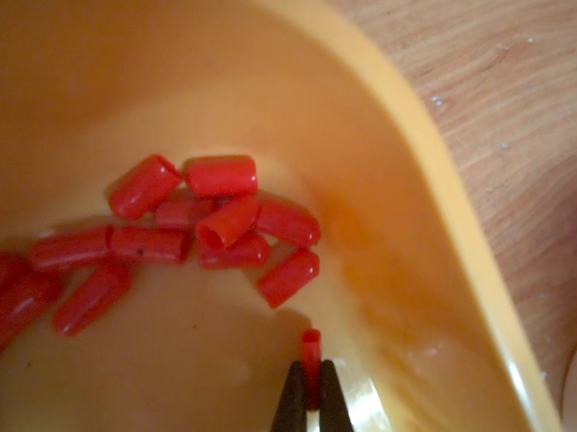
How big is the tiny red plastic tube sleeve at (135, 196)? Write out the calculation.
Actual size ≈ 2.3 cm
Opposite edges: (117, 215), (170, 163)
Size in pixels = sqrt((170 - 117)^2 + (215 - 163)^2) = 74 px
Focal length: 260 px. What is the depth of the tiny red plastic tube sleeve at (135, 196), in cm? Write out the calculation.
Distance = focal length * actual size / size in pixels = 260 * 2.3 / 74 = 8.1 cm
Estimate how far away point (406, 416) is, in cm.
9.8
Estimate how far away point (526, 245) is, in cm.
12.0
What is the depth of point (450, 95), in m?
0.117
